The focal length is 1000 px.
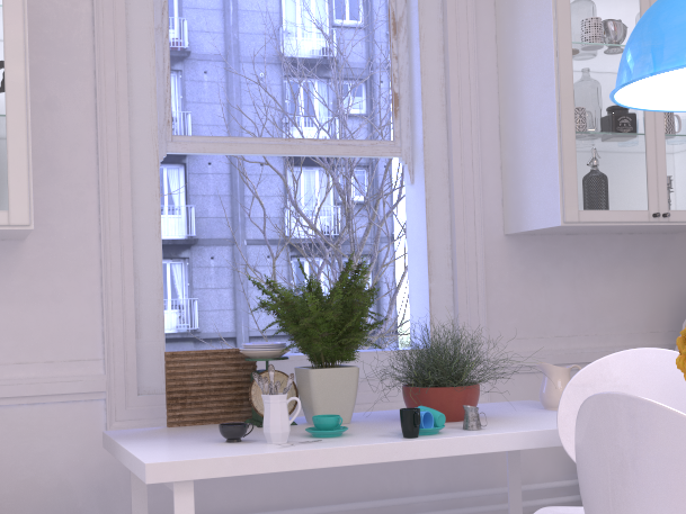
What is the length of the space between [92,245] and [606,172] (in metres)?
1.83

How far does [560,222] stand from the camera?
356 cm

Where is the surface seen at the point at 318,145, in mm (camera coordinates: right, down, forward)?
(-95, -421, 3794)

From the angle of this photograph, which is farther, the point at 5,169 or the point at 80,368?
the point at 80,368

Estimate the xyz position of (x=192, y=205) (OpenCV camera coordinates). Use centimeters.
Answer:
(-104, -36, 687)

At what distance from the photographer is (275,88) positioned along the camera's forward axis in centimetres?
376

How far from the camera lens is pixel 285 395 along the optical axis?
2.64 meters

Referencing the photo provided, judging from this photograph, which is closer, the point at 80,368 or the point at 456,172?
the point at 80,368

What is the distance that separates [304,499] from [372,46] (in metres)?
1.75

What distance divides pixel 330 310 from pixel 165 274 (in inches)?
157

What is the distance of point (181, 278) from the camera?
268 inches

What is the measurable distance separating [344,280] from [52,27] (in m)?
1.32

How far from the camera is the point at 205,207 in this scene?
6906 mm

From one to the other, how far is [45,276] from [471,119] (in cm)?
170

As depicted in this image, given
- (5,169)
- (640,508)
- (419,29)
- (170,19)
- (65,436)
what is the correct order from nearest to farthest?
(640,508) < (5,169) < (65,436) < (170,19) < (419,29)

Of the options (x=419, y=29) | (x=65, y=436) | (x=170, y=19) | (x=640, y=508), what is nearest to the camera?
(x=640, y=508)

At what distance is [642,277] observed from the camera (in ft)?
13.6

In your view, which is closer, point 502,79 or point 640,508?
point 640,508

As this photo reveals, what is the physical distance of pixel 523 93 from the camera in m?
3.78

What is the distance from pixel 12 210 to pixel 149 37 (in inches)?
36.4

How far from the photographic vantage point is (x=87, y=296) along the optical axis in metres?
3.31

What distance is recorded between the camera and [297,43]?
12.5ft

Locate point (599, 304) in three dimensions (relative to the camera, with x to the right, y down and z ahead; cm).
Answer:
(103, 19, 406)
